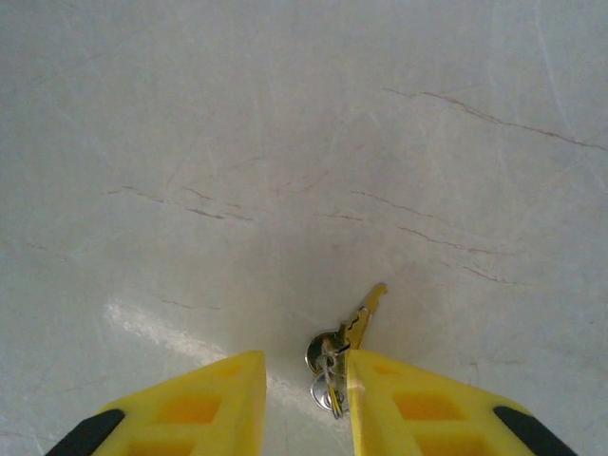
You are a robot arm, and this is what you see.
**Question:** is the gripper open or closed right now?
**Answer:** it's open, with a gap between the two yellow fingers.

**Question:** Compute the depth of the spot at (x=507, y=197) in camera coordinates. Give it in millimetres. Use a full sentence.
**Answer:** The camera's distance to the spot at (x=507, y=197) comes out to 90 mm.

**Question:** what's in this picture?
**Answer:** a small bunch of keys lies on a pale, shiny surface with thin brownish veins, with two yellow gripper fingers at the bottom of the view.

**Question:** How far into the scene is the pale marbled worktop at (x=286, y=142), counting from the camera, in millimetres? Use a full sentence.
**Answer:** The distance between the lens and the pale marbled worktop at (x=286, y=142) is 93 mm.

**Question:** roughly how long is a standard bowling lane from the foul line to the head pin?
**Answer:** it's about 18 metres, or 60 feet.

